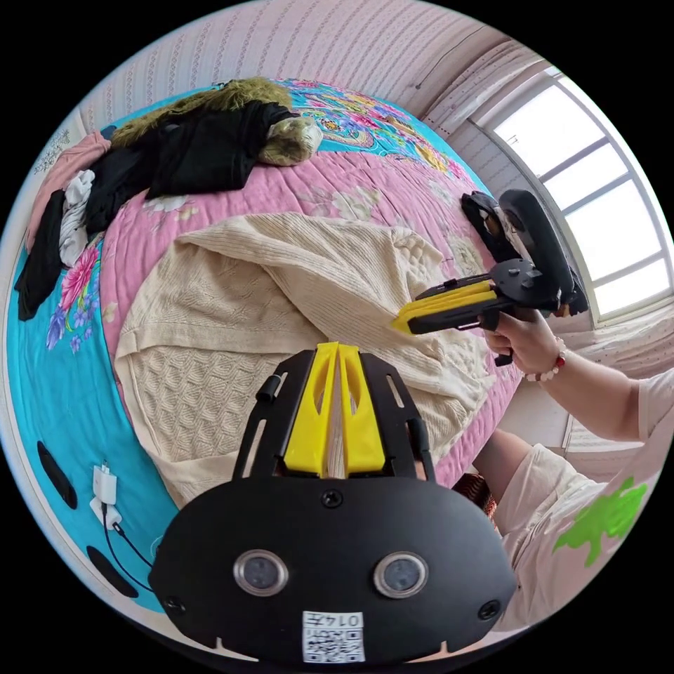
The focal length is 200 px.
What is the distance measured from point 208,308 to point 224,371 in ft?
0.273

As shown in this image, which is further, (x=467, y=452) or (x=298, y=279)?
(x=467, y=452)

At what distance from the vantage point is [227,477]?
0.190 m

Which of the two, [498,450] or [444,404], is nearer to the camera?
[444,404]

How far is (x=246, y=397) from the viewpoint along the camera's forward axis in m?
0.232

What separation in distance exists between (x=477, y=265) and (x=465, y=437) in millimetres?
514

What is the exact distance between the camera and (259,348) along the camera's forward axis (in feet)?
0.797

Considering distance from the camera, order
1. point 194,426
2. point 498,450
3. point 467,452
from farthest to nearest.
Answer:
1. point 498,450
2. point 467,452
3. point 194,426

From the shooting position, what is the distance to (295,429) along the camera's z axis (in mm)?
72

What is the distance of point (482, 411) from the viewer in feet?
1.272

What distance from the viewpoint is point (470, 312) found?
0.514ft

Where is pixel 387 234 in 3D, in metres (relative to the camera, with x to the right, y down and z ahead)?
(0.085, -0.187, 0.305)

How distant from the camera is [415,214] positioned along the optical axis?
43.8 centimetres

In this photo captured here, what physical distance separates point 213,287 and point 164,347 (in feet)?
0.341

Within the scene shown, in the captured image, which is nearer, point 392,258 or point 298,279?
point 298,279

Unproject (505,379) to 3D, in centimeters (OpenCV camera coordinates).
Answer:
(50.0, 10.8, 46.0)

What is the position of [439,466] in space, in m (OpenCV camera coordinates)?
(0.201, 0.245, 0.318)

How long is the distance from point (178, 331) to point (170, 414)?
109mm

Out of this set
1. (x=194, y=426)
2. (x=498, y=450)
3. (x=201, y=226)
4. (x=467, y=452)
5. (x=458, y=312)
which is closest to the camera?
(x=458, y=312)

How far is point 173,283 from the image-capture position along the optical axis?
8.13 inches

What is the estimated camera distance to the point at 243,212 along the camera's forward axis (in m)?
0.271

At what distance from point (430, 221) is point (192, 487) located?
2.460 ft

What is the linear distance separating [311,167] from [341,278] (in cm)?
36.4
